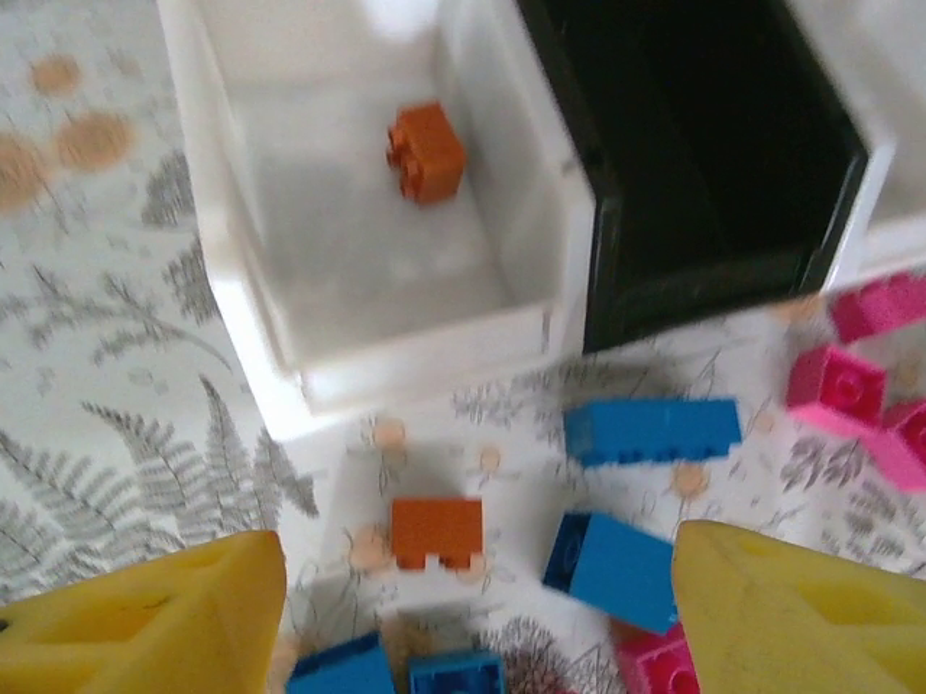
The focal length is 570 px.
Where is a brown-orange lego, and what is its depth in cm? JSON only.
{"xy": [428, 527], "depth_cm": 19.5}
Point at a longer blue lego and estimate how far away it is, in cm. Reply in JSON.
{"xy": [622, 433], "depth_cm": 21.6}
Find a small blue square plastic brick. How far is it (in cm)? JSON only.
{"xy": [355, 665], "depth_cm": 17.7}
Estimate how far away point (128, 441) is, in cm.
21.3
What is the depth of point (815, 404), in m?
0.243
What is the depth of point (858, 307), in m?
0.269
